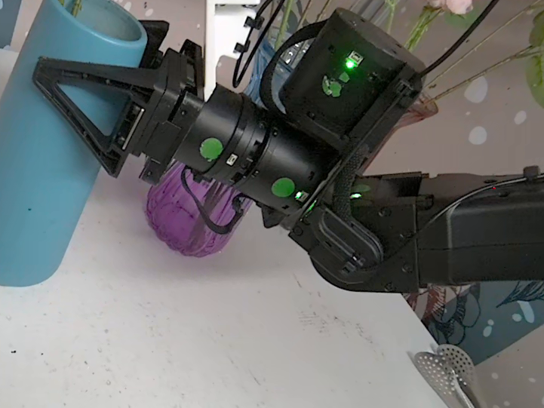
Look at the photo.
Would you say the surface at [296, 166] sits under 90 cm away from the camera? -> Yes
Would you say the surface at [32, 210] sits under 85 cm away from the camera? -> Yes
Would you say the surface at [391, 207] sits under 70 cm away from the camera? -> Yes
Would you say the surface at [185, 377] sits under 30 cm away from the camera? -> No
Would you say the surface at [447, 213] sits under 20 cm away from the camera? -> No
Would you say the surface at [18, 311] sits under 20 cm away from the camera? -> No
